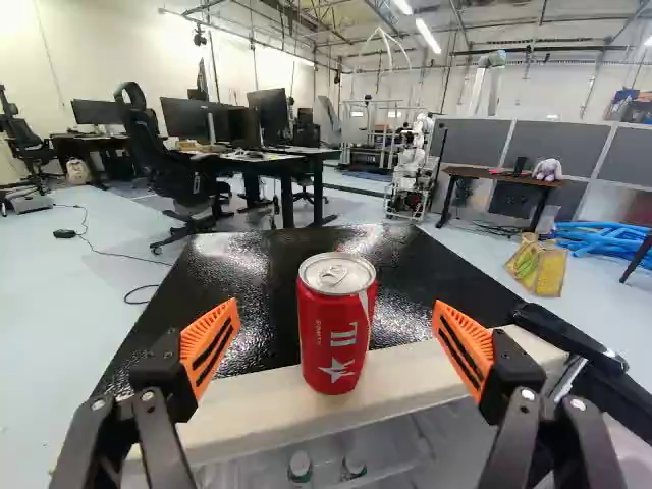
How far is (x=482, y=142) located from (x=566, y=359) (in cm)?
332.7

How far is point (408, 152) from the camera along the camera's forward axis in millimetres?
2741

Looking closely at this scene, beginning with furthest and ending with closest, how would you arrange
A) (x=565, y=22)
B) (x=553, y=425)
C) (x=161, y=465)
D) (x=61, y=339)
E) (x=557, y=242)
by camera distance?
(x=565, y=22) > (x=557, y=242) > (x=61, y=339) > (x=553, y=425) > (x=161, y=465)

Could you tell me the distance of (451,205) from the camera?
3243 millimetres

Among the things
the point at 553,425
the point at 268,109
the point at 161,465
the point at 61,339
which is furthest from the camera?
the point at 268,109

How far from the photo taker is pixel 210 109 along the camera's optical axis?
2326mm

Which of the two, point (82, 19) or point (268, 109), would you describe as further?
point (82, 19)

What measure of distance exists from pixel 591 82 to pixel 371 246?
28.372 ft

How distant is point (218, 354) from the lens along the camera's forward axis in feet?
0.48

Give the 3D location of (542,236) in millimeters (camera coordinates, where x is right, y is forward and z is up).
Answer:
(2308, 2699, 200)

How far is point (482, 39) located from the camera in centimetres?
574.7

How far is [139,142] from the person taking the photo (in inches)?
60.81

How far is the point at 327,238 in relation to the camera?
471 mm

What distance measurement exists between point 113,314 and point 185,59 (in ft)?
18.59

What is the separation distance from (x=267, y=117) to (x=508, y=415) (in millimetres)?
2503

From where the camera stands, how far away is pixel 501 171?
277.3 cm

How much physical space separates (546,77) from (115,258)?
8.98 m

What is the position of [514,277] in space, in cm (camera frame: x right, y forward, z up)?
(142.8, 193.4, -18.3)

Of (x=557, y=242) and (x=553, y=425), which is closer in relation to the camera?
(x=553, y=425)

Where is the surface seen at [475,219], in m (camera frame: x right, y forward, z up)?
(1.805, 3.152, 0.456)

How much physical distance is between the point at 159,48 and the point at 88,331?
18.431 feet

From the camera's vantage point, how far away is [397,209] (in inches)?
121.13

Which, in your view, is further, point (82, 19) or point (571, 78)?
point (571, 78)
